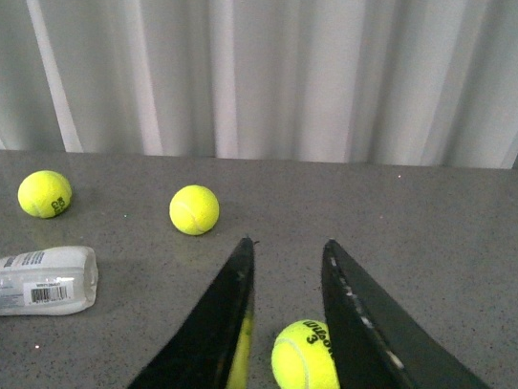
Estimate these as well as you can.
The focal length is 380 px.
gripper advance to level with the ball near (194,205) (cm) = 32.5
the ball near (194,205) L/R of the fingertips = left
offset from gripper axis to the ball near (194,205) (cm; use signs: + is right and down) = -8.0, 22.3
